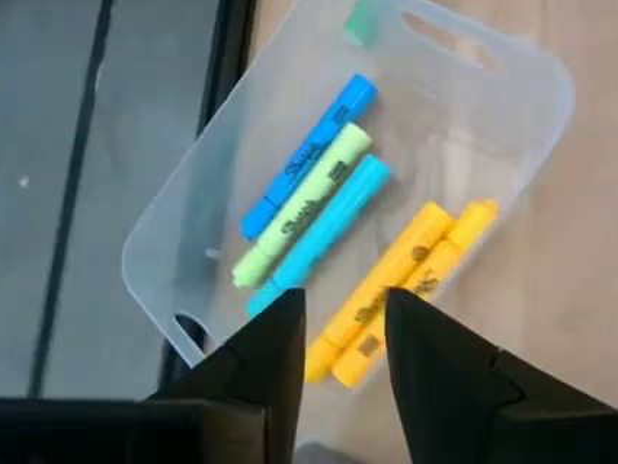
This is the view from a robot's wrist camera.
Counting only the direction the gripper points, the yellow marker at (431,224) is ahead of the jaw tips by 13.6 centimeters.
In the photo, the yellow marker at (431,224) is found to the right of the gripper.
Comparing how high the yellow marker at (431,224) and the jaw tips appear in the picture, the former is higher.
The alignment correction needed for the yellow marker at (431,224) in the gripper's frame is 5.7 centimeters right and 2.6 centimeters down.
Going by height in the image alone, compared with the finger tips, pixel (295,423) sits lower.
